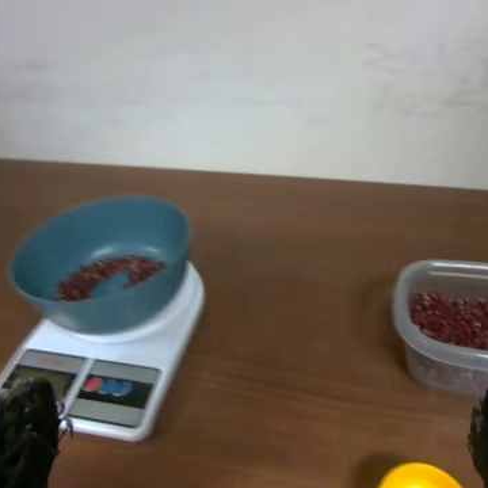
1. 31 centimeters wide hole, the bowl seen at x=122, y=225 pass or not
yes
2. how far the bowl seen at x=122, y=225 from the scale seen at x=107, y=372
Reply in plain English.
Measured in 3D, the distance from the bowl seen at x=122, y=225 to the scale seen at x=107, y=372 is 168 millimeters.
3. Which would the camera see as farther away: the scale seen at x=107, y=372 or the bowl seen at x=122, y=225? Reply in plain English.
Checking the scale seen at x=107, y=372 against the bowl seen at x=122, y=225, the farther from the camera turns out to be the bowl.
